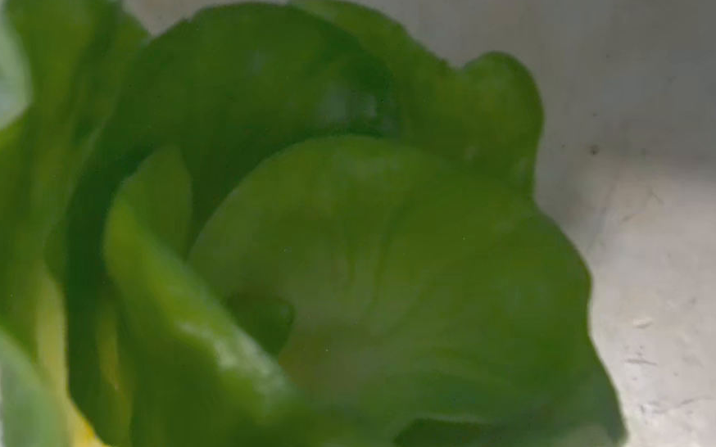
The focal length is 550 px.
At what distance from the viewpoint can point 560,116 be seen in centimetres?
14.6

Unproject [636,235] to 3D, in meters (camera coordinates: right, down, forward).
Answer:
(0.059, 0.003, 0.144)

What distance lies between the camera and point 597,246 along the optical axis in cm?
14.9

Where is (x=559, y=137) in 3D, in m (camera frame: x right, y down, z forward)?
(0.045, -0.019, 0.147)

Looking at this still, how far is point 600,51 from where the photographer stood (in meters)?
0.14

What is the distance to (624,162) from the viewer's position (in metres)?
0.14

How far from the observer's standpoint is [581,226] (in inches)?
5.90

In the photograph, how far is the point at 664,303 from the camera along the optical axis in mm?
144

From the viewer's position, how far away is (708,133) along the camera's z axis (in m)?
0.13

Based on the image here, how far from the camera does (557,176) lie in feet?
0.49

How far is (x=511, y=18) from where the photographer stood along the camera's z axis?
14.6 cm
